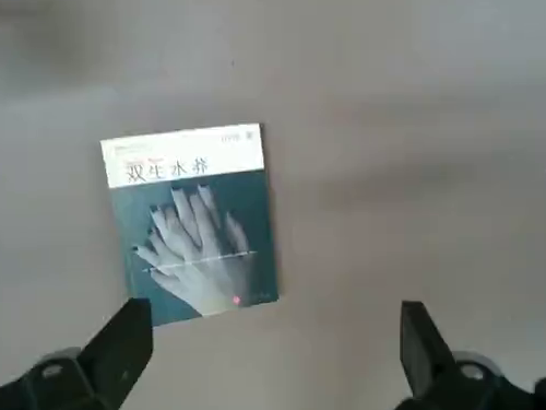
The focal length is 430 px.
What is the distance that the fingertips are from the book near x=188, y=189 (cm)? 32.5
